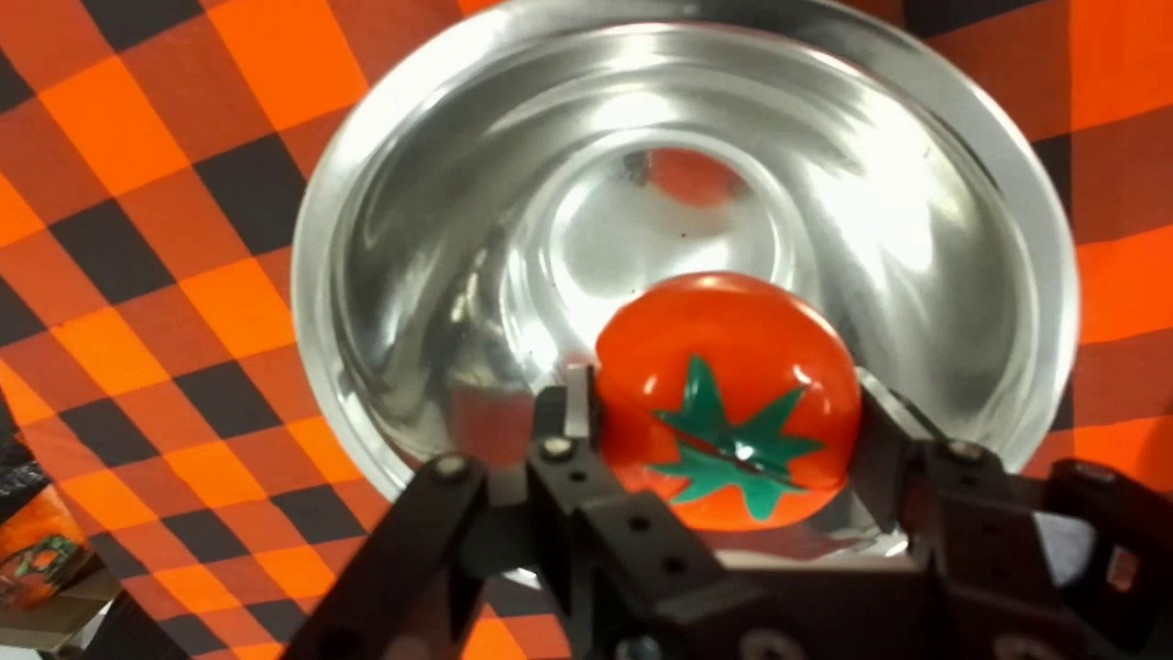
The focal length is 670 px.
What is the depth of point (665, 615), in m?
0.080
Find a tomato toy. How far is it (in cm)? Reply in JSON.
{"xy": [727, 386], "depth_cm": 13.9}
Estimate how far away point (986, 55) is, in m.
0.198
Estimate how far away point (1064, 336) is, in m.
0.166
